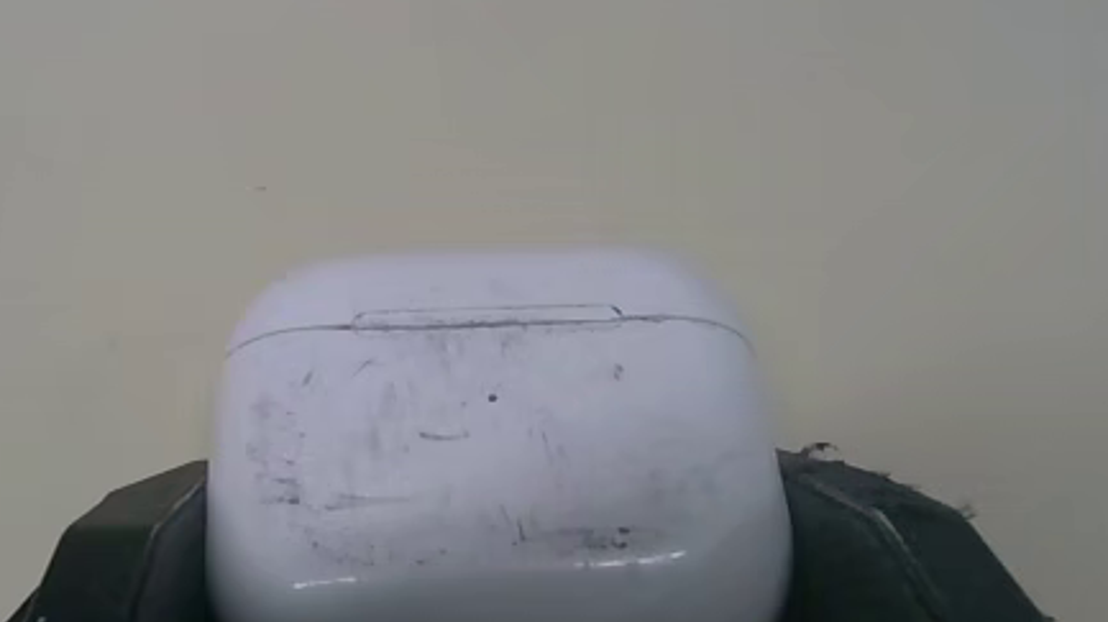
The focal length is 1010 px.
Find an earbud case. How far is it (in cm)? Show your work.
Position in the image: (500, 482)
Edges: (208, 492), (779, 475)
Span in the image = √((779 − 208)² + (492 − 475)²) = 571 px
Actual span ≈ 4.7 cm
Distance = focal length × actual span ÷ span in the image = 1010 × 4.7 ÷ 571 = 8.3 cm
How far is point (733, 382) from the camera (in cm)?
8.5
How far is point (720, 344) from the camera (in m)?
0.09
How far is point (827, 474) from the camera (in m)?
0.08
